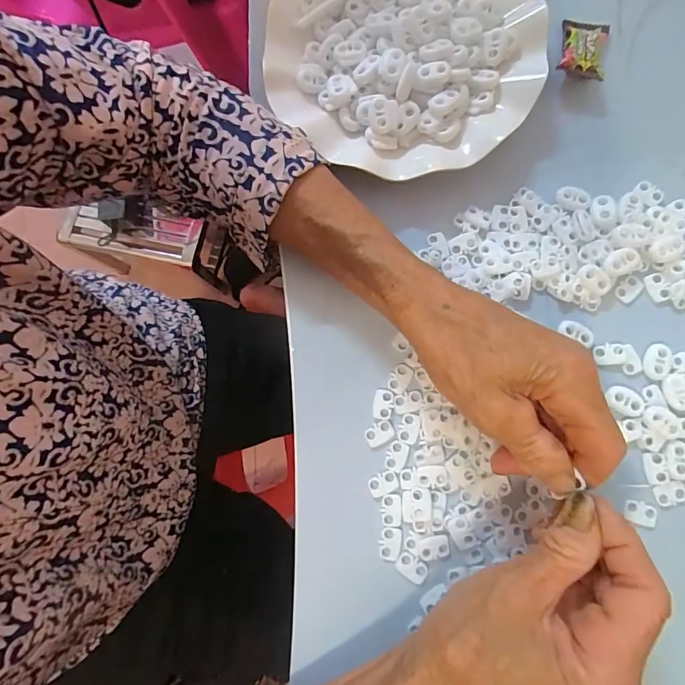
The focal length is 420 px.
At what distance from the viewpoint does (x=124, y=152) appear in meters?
0.238

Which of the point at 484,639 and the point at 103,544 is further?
the point at 103,544

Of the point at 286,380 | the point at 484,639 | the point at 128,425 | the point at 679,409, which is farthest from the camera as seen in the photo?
the point at 286,380

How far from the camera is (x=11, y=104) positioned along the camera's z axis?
18.4cm

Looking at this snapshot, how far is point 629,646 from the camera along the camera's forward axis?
17.3 centimetres

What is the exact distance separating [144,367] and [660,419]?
1.204ft

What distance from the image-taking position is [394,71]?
25.8 centimetres

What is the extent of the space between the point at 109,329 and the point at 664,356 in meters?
0.375

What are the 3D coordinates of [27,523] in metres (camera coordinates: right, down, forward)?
(-0.162, 0.092, 0.227)

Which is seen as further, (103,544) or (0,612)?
(103,544)

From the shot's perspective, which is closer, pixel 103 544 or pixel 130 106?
pixel 130 106

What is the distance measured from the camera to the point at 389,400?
26.9 centimetres

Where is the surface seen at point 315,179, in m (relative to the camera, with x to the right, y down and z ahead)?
(-0.015, -0.095, 0.237)

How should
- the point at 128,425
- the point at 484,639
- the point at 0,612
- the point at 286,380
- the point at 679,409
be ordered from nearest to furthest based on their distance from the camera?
the point at 484,639 < the point at 0,612 < the point at 679,409 < the point at 128,425 < the point at 286,380

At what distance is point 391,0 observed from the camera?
0.270 metres

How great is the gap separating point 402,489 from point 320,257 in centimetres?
14.9

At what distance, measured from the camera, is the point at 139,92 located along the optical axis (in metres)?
0.231

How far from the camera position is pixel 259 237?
256 mm

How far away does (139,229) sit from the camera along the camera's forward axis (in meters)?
0.859

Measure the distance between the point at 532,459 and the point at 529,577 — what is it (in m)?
0.051

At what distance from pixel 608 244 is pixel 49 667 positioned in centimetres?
45.5

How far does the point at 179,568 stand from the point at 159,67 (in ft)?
1.505

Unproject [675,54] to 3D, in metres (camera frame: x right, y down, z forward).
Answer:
(0.231, -0.201, 0.276)
